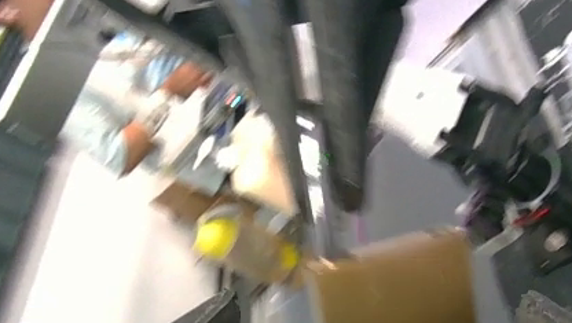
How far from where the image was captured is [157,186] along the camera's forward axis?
2910 mm

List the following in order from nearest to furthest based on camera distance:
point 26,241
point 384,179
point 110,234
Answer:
point 384,179, point 26,241, point 110,234

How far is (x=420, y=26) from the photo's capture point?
83.6 centimetres

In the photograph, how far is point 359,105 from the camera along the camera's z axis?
0.437ft

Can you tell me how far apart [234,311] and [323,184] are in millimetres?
36

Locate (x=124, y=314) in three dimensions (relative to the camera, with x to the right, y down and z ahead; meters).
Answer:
(-0.639, 0.615, 2.469)

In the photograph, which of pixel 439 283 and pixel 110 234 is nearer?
pixel 439 283

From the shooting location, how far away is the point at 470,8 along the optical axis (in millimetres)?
810

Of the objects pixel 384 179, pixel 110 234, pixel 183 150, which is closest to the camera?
pixel 384 179

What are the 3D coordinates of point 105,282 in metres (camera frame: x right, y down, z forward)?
(-0.720, 0.494, 2.514)

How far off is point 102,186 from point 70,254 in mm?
398

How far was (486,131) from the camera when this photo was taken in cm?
49.9

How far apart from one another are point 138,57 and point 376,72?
1360 mm

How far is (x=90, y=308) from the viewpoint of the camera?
240.6 cm

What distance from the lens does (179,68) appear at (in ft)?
4.92

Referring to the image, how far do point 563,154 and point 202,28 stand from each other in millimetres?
363

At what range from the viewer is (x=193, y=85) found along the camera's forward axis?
1.54 meters

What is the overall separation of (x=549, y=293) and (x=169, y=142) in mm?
1135

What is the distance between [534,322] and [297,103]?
7.0cm

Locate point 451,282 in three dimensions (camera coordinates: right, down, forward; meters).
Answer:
(0.038, 0.028, 0.131)

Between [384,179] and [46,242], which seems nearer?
[384,179]

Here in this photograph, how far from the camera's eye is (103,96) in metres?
1.45

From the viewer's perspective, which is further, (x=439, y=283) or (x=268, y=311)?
(x=268, y=311)
